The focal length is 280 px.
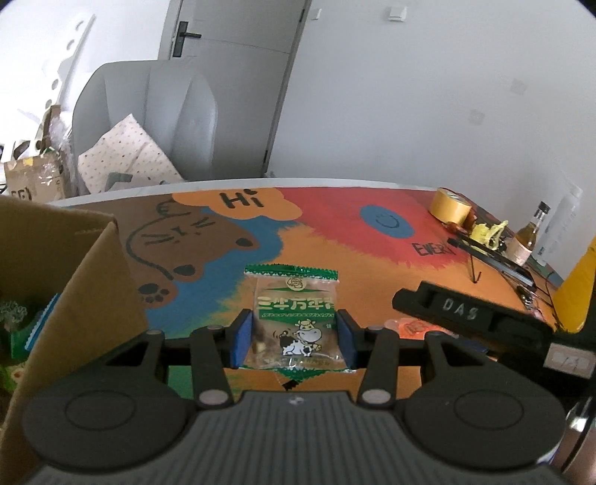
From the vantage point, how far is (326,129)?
4.575 feet

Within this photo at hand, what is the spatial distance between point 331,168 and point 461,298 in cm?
135.5

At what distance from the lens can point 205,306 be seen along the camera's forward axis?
0.688 ft

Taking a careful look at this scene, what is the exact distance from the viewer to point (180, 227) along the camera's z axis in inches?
11.06

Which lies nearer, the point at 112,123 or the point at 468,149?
the point at 112,123

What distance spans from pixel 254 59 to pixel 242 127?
487 millimetres

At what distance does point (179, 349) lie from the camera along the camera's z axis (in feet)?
0.29

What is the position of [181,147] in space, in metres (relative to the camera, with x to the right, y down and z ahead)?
(-0.365, -0.330, 0.797)

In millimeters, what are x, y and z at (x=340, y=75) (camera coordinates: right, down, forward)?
(237, -908, 1229)

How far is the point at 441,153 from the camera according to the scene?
863 mm

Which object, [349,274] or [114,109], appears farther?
[114,109]

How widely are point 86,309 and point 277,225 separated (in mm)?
263

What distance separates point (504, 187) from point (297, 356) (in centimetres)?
89.1

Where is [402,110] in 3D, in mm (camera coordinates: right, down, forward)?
(437, -564, 966)

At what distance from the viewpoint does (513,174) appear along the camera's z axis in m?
0.64

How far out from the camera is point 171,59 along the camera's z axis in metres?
1.22

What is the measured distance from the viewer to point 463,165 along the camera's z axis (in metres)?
0.79

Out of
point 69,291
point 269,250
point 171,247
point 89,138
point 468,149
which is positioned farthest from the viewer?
point 468,149

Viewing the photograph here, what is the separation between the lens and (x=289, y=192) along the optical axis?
0.41 meters

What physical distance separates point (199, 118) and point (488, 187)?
95.0 cm

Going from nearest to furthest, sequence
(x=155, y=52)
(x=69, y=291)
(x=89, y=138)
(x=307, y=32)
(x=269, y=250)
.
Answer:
(x=69, y=291), (x=269, y=250), (x=89, y=138), (x=155, y=52), (x=307, y=32)

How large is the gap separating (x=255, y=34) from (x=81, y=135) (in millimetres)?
1329

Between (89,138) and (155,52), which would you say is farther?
(155,52)
